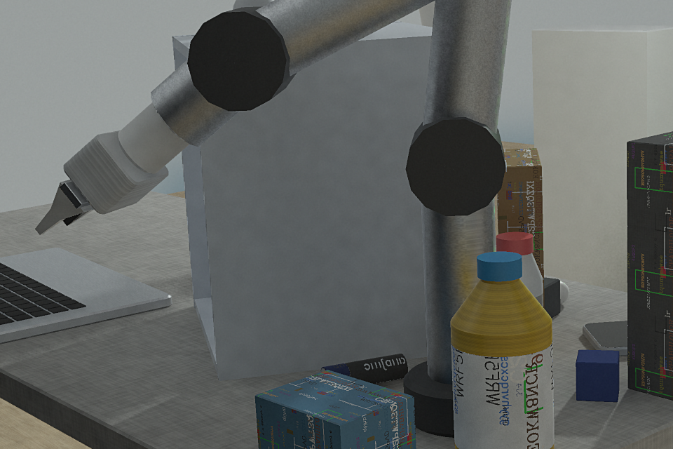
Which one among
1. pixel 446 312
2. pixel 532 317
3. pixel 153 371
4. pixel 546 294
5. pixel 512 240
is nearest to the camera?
pixel 532 317

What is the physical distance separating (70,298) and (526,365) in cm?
63.0

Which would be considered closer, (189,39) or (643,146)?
(643,146)

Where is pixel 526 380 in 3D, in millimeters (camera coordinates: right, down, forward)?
(124, 102, 818)

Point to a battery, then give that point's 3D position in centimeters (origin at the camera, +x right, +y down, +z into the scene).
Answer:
[374,368], at (3.1, 11.8, 102.1)

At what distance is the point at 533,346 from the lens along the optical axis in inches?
32.13

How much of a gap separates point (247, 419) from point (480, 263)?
9.87 inches

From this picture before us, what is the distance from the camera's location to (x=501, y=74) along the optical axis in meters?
0.883

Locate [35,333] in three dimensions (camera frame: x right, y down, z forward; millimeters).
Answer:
(-293, 106, 1215)

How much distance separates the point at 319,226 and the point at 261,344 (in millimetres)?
112

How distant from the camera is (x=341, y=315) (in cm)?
106.9

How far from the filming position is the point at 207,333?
3.811 ft

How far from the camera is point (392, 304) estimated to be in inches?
42.39

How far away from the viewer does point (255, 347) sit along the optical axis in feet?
3.478

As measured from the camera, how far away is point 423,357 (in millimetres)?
1092

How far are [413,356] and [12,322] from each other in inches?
16.13

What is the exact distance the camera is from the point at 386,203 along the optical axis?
3.470 feet

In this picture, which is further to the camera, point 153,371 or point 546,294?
point 546,294
